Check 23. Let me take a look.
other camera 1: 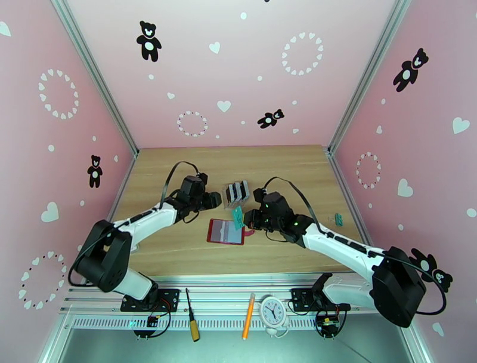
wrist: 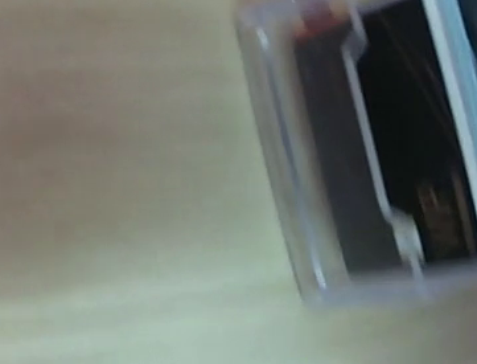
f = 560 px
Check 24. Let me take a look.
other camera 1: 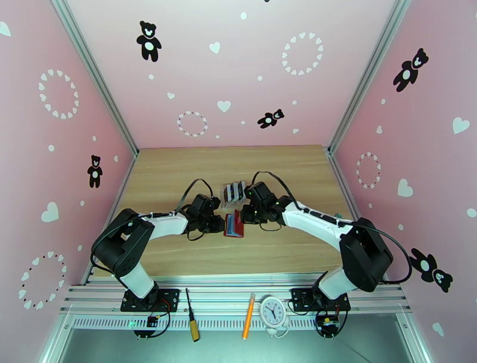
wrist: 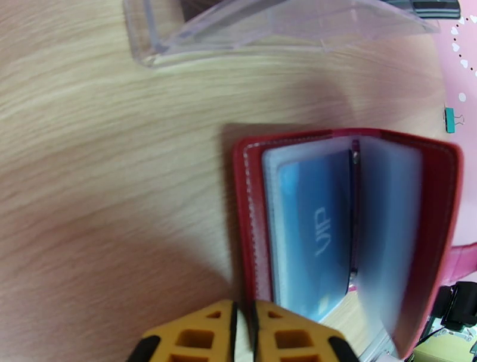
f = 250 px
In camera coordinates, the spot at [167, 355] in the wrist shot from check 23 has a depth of 175 mm.
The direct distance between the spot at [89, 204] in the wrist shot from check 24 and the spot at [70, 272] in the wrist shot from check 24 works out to 23 mm.
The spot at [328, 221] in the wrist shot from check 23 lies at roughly 197 mm from the camera.
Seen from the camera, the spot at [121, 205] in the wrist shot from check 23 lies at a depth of 175 mm.
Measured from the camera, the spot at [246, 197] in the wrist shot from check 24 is 82 mm away.
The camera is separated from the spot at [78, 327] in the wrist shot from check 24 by 59 mm.
